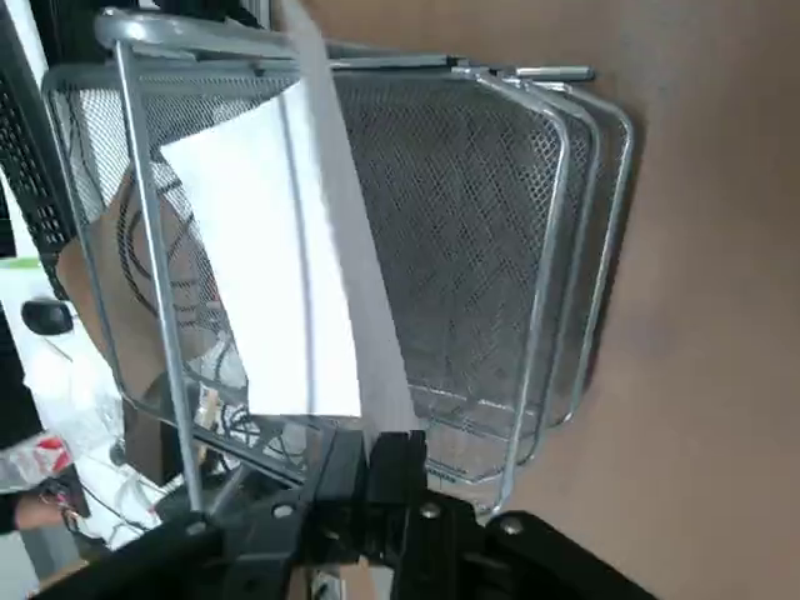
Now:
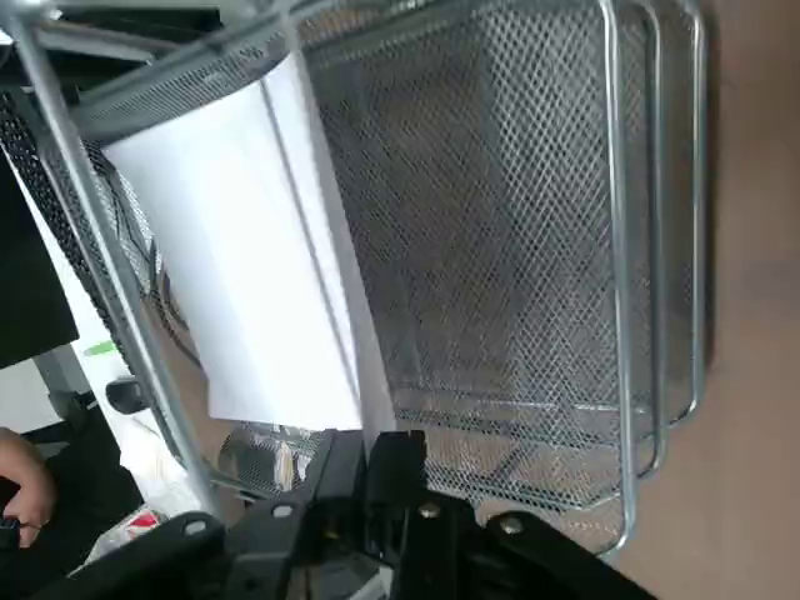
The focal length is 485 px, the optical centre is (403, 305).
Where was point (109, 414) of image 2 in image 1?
[17, 330]
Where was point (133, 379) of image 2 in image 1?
[55, 302]
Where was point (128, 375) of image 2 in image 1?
[49, 297]
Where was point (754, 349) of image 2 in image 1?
[621, 380]
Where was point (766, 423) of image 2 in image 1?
[618, 436]
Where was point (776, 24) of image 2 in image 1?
[682, 146]
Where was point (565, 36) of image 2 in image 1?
[533, 144]
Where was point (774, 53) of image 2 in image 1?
[677, 166]
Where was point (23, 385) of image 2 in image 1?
out of view
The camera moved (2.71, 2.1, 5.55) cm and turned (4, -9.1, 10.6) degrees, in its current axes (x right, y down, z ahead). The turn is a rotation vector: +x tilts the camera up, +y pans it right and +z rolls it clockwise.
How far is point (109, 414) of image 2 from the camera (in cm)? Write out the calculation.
In image 1: (17, 330)
Lens distortion: small
With the camera's turn undone = (17, 330) rotated by (-4, 9.1, -10.6) degrees = (139, 417)
Shift in x = 139 − 109 = 30 px
Pixels from centre = 139 − 403 = -264 px
Depth = (focal length × move right − pixels from centre × move ahead) / shift = (485 × 2.71 − (-264) × 5.55) / 30 = (1314.35 − (-1465.2)) / 30 = 2779.55 / 30 = 92.7 cm
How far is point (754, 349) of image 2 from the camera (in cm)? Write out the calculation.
In image 1: (621, 380)
Lens distortion: small
With the camera's turn undone = (621, 380) rotated by (-4, 9.1, -10.6) degrees = (739, 370)
Shift in y = 370 − 349 = 21 px
Pixels from centre = 370 − 305 = 65 px
Depth = (focal length × move down − pixels from centre × move ahead) / shift = (485 × 2.1 − 65 × 5.55) / 21 = (1018.5 − 360.75) / 21 = 657.75 / 21 = 31.3 cm
